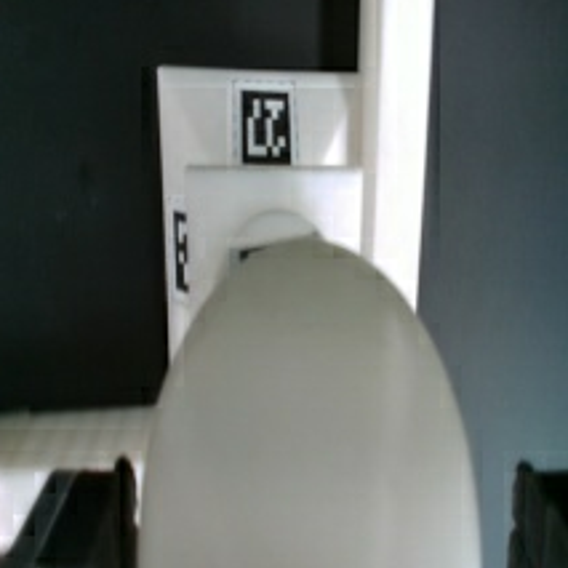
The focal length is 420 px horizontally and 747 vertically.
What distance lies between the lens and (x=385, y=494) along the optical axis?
2.72 inches

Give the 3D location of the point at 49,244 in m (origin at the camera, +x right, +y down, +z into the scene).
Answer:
(-0.101, -0.010, 0.184)

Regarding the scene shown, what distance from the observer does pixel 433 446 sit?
71 millimetres

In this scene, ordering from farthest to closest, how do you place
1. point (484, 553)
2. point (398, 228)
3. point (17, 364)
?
point (484, 553)
point (17, 364)
point (398, 228)

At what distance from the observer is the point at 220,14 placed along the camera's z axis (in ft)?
0.580

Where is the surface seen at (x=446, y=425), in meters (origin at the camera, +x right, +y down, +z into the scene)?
(0.028, 0.014, 0.072)

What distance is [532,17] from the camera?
19.2 cm

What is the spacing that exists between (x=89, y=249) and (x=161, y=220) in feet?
0.103

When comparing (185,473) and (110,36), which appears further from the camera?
(110,36)

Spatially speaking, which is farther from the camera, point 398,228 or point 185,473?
point 398,228

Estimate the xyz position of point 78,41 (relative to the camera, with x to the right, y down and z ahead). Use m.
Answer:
(-0.083, -0.055, 0.173)

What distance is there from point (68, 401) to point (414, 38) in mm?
173

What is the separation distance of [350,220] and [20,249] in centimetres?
14.2

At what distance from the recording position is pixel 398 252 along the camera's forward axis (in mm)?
170

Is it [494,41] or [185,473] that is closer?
[185,473]

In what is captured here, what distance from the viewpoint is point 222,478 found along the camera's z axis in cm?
7.0

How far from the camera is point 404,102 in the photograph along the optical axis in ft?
0.524

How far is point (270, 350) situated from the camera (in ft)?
0.238

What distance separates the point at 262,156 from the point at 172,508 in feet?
0.366

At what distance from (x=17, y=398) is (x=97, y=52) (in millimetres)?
95

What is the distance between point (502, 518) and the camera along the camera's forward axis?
9.31 inches

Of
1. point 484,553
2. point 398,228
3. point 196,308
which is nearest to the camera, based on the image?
point 196,308

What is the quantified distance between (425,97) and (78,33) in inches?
5.45
